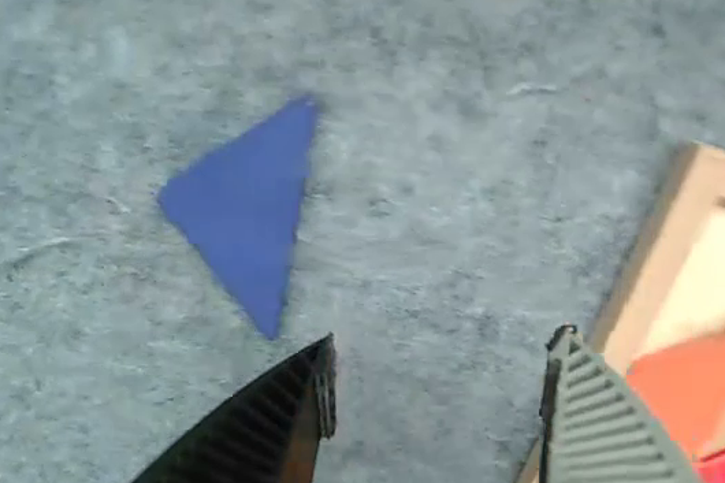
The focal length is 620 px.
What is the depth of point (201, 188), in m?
0.15
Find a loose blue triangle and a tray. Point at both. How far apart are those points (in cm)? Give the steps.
Loose blue triangle: pixel (246, 212), depth ≈ 14.9 cm
Tray: pixel (665, 259), depth ≈ 15.2 cm
Difference in the image plane ≈ 10.2 cm
Depth difference = 15.2 - 14.9 = 0.3 cm
Total distance = √(difference in the image plane² + depth difference²) = √(10.2² + 0.3²) = 10.2 cm
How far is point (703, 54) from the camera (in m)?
0.14
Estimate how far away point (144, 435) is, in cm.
18.9
